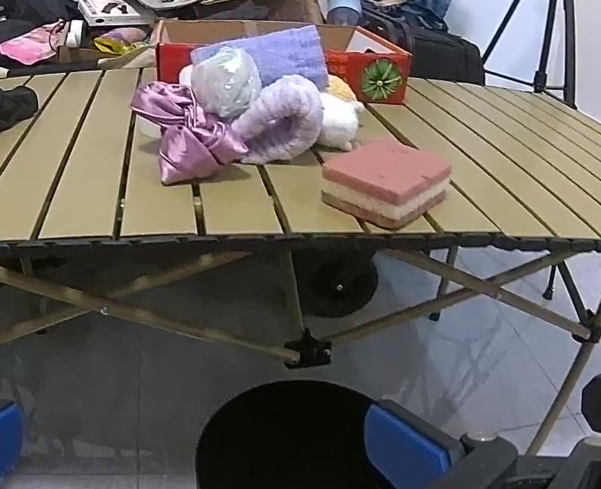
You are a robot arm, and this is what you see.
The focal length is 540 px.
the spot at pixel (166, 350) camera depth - 98 centimetres
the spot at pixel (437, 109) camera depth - 74 centimetres
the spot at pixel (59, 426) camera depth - 78 centimetres
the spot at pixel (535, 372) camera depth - 103 centimetres
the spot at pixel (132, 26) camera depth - 94 centimetres
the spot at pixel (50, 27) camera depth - 99 centimetres
